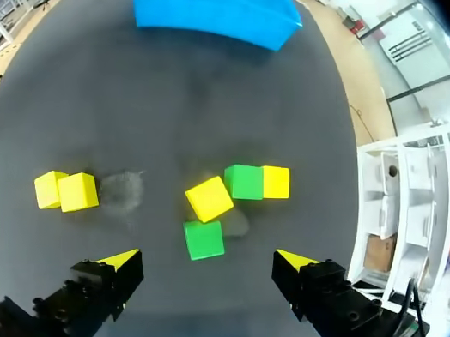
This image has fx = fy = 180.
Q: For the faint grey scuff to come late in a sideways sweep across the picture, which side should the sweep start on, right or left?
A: right
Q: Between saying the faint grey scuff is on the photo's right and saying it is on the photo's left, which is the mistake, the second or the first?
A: the first
